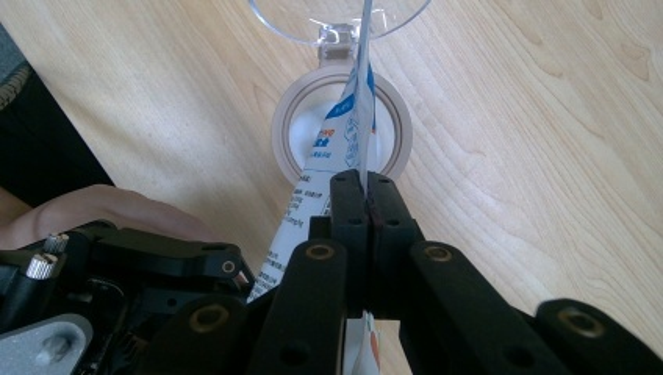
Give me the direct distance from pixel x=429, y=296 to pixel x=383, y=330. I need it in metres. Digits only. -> 0.241
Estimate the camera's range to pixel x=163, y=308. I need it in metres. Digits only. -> 0.128
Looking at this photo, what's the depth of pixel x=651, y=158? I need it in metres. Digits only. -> 0.292
